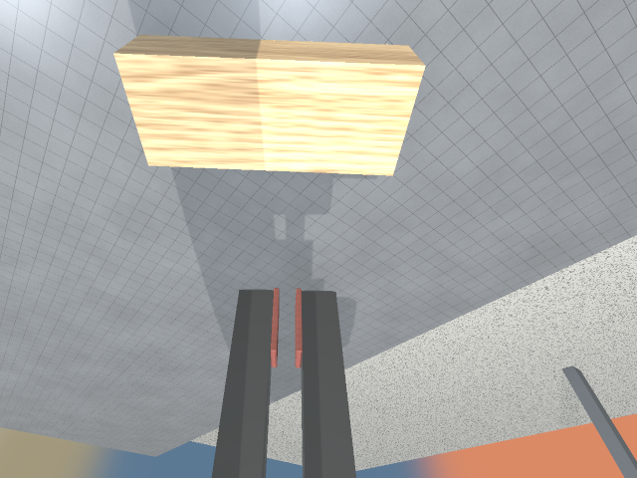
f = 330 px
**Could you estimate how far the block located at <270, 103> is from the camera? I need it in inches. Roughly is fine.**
Depth: 7 in.

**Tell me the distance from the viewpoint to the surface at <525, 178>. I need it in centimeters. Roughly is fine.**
The surface at <525, 178> sits about 25 cm away.

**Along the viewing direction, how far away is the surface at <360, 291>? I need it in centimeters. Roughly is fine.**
34 cm or so.

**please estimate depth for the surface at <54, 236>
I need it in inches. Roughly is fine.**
Approximately 11 in.

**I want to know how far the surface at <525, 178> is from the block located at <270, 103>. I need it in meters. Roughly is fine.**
About 0.19 m, straight-line.

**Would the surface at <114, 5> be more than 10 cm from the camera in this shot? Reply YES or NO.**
YES

